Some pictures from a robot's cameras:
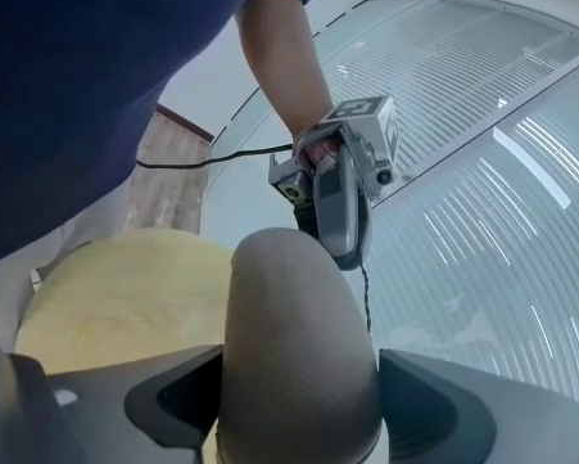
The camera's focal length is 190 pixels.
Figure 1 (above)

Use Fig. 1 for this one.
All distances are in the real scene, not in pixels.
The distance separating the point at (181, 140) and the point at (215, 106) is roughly 53 cm.
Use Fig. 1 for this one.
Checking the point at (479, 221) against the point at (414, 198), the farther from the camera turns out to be the point at (414, 198).
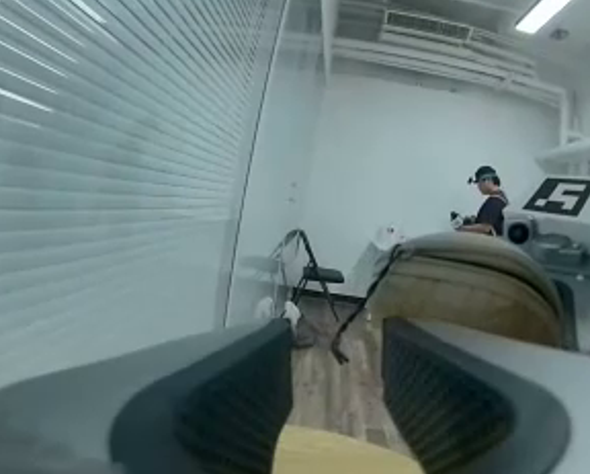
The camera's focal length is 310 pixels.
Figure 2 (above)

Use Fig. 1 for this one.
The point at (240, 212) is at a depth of 109 cm.
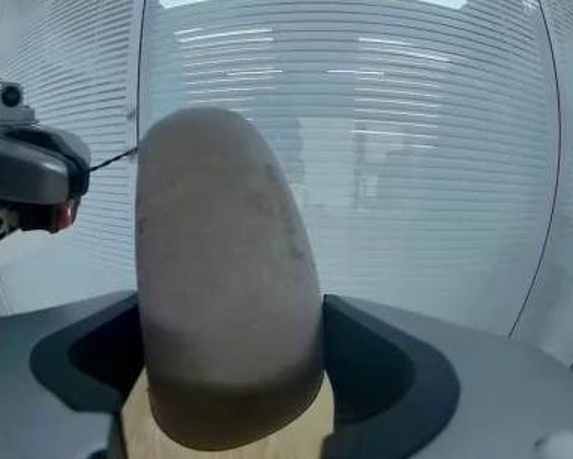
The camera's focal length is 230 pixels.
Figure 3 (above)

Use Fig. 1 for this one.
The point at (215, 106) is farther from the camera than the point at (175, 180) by 39 cm.
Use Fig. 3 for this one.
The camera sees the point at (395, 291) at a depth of 54 cm.
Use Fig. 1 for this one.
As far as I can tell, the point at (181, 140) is 192 cm from the camera.
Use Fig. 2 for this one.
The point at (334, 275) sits 291 cm from the camera.
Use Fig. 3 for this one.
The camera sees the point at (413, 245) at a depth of 50 cm.
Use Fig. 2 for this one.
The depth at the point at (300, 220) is 290 cm.
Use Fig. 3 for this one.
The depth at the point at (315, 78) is 39 cm.
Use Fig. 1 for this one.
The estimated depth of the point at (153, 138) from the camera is 163 cm.
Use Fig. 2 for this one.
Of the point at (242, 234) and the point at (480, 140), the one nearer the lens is the point at (242, 234).
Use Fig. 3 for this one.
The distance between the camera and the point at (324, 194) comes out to 47 cm.
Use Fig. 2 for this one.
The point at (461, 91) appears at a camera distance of 284 cm.
